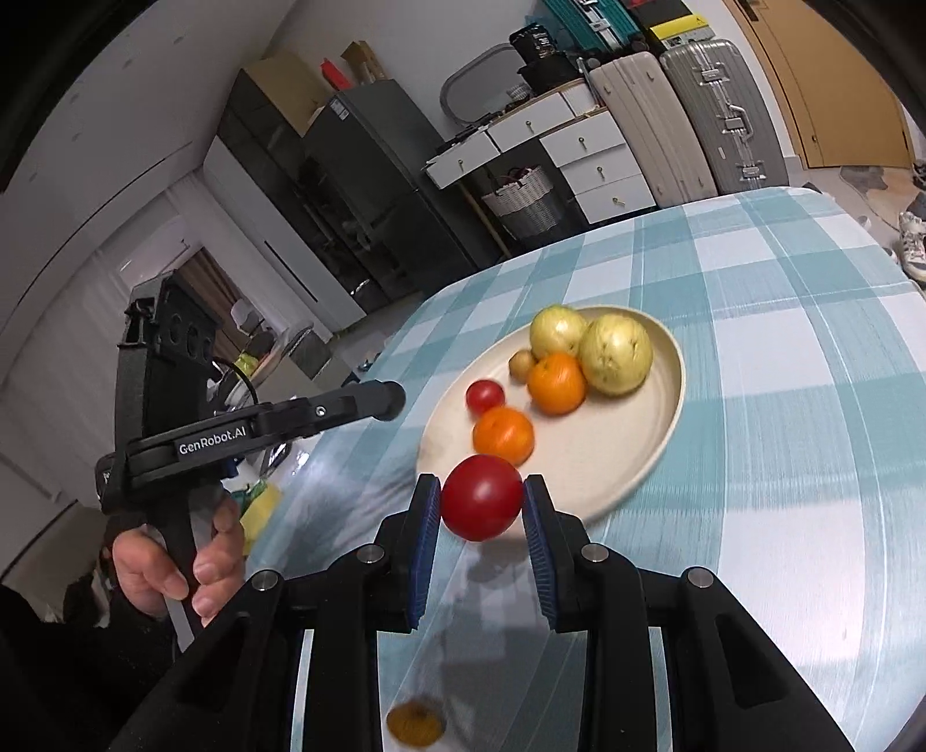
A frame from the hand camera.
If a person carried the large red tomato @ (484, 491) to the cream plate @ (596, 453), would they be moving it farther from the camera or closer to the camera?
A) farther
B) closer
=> A
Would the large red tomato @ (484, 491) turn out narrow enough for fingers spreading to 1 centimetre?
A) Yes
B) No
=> B
